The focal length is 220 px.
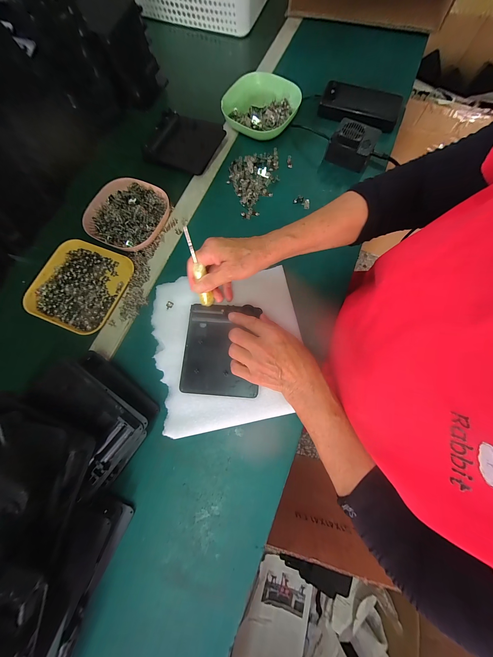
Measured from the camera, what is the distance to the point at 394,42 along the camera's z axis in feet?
1.719

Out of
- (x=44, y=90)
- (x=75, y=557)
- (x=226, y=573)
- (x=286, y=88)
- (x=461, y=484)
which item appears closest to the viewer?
(x=461, y=484)

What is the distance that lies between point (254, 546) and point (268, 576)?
1.992ft

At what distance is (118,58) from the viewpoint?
0.422 meters

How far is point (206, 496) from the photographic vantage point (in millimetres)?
288

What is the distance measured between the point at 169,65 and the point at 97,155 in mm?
407

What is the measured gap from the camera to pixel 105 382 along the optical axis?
0.311 metres

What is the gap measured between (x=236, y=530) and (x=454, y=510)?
238 mm

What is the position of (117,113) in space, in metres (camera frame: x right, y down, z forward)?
(-0.266, -0.444, 0.457)

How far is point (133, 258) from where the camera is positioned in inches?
14.84

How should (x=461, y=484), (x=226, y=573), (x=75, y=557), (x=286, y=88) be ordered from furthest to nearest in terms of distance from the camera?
(x=286, y=88) > (x=226, y=573) > (x=75, y=557) > (x=461, y=484)

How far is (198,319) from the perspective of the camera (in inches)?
13.05

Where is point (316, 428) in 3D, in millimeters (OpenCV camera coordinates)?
(84, 120, 266)

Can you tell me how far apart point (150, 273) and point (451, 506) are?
0.440 metres

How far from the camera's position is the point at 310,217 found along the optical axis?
0.926 feet

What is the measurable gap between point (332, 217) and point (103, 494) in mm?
438

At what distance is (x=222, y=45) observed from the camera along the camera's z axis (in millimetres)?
573

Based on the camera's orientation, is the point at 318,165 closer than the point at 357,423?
No

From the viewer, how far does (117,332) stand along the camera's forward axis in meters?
0.350

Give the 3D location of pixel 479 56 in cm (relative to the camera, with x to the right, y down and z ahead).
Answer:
(82.6, -96.3, 78.3)

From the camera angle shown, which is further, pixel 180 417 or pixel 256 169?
pixel 256 169

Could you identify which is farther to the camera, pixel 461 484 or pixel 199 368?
pixel 199 368

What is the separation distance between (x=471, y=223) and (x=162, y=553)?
47.6cm
